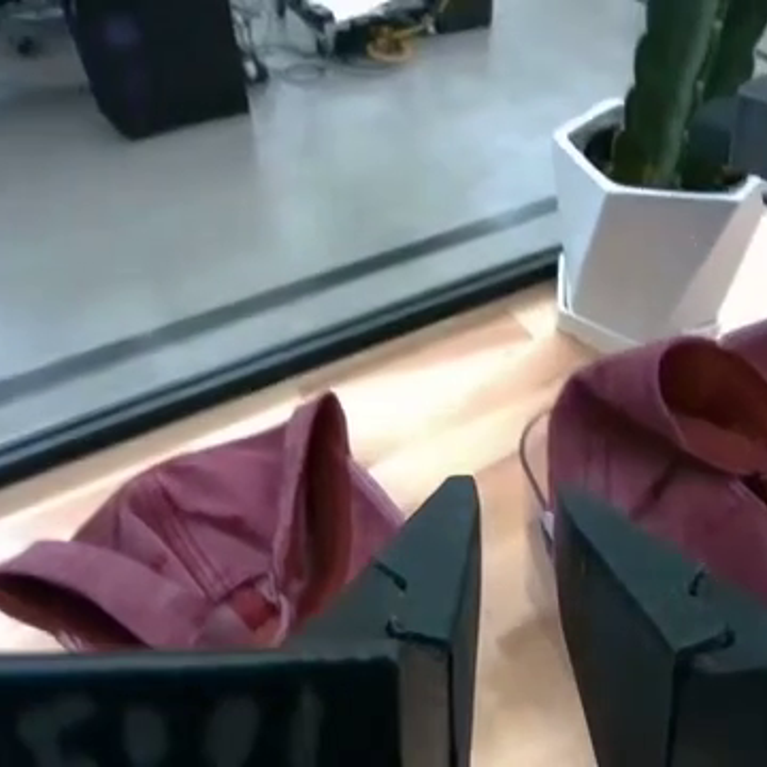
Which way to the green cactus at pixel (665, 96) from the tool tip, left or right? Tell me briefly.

From what I can see, right.

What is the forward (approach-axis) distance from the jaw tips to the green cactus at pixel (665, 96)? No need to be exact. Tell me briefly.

Approx. 13 inches.

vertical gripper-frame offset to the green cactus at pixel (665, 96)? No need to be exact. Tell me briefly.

Estimate: 3 inches up.

